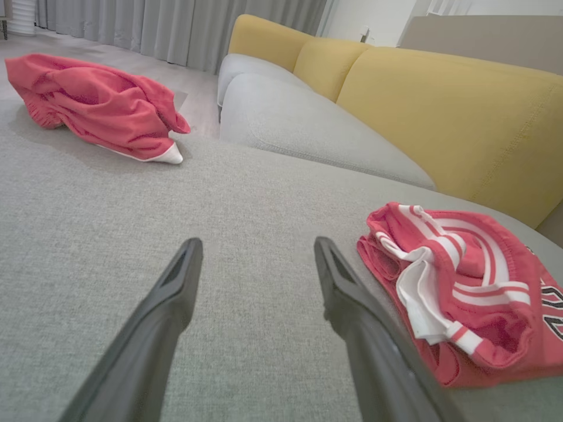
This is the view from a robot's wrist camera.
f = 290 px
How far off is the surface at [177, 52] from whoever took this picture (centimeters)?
~325.7 centimeters
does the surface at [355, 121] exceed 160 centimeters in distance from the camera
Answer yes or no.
no
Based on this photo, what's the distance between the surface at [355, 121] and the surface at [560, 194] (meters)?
~0.658 meters
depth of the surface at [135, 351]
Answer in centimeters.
~5.9 centimeters
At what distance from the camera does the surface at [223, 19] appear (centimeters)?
~319.8 centimeters
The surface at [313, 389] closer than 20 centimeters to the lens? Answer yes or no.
yes
